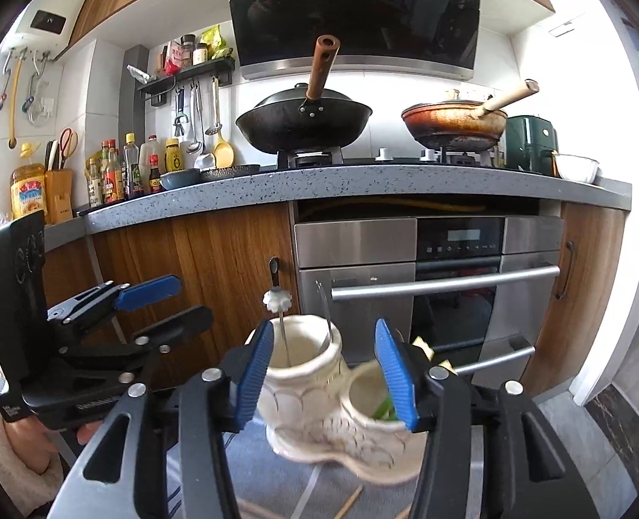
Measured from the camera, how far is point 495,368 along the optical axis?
0.508m

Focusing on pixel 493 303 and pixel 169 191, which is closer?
pixel 169 191

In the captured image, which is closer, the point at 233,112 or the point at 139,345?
the point at 139,345

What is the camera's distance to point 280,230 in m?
0.414

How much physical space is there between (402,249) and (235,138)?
0.783 metres

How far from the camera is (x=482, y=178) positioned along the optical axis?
35.0 cm

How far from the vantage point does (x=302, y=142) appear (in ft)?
1.860

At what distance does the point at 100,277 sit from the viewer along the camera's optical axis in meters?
0.446

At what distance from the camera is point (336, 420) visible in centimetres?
18.6

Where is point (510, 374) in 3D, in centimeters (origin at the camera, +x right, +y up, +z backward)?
(52.1, -31.5, -52.0)

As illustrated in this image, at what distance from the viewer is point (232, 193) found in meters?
0.367

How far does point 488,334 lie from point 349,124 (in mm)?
580

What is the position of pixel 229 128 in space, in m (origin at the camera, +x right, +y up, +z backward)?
(-0.343, 0.499, -0.863)

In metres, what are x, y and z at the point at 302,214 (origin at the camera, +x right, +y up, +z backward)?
(-0.028, 0.076, -0.432)

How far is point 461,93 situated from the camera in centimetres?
79.6

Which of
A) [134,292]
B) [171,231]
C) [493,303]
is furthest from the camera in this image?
[493,303]

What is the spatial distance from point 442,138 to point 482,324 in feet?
1.529

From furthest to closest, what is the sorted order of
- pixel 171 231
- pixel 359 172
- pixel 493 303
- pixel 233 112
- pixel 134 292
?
pixel 233 112 > pixel 493 303 > pixel 171 231 > pixel 359 172 > pixel 134 292

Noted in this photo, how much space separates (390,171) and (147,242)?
1.469 ft

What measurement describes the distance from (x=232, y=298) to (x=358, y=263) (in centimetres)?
23.3

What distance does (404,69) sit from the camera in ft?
2.497

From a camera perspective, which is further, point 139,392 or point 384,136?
point 384,136

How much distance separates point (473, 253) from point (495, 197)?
0.182 meters
